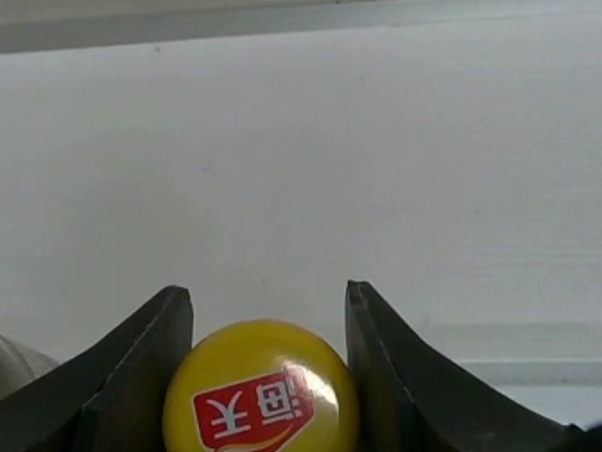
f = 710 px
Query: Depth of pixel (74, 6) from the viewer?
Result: ~42.8 centimeters
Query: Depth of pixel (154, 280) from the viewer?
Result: ~34.1 centimeters
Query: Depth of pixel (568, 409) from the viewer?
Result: ~29.2 centimeters
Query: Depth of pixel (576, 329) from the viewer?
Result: ~30.6 centimeters
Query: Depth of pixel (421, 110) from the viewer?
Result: ~35.9 centimeters
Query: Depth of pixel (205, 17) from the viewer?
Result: ~41.1 centimeters
